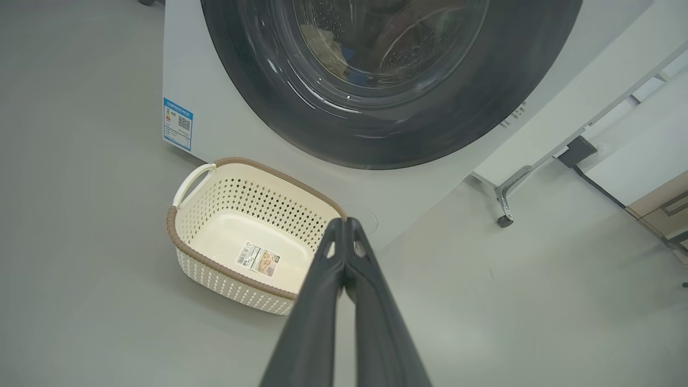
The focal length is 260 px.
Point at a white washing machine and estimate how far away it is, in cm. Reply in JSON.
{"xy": [182, 65], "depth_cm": 47.5}
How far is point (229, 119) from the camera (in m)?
0.527
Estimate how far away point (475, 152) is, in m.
0.453
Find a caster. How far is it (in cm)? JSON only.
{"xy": [502, 218], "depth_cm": 116.6}
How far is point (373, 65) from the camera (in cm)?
44.6
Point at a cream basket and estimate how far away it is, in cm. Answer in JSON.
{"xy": [186, 258], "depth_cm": 38.2}
